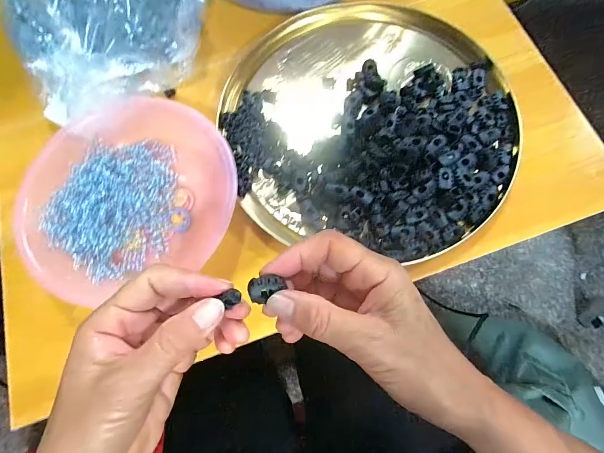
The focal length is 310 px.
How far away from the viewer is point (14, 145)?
35.4 centimetres

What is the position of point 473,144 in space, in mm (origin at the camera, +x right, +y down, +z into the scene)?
(168, -80, 292)

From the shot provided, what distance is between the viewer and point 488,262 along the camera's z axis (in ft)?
2.445

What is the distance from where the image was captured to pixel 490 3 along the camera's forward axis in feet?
1.136

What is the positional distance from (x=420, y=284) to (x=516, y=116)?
1.724ft

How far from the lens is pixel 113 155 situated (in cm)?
31.1

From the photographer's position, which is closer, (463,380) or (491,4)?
(463,380)

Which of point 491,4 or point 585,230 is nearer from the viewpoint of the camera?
point 491,4

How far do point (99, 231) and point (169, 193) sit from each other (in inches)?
2.71

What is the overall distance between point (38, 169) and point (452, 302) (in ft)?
2.568

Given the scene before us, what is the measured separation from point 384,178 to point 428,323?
151 millimetres

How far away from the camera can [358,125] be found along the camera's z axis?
0.304m

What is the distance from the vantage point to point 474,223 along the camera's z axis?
27.6cm

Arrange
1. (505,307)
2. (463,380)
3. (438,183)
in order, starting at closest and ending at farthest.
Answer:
(463,380) < (438,183) < (505,307)

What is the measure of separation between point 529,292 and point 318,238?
768mm

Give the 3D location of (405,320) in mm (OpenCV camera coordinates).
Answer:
(56, 50, 164)

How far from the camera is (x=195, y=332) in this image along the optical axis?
6.50 inches

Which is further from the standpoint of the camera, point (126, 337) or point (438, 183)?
point (438, 183)

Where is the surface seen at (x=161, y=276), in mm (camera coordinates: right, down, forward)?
(-79, 28, 178)

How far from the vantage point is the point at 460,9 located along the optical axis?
1.185 feet

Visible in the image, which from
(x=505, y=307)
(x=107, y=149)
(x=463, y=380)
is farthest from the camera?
(x=505, y=307)

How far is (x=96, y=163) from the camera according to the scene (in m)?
0.305

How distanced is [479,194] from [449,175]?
0.115 ft
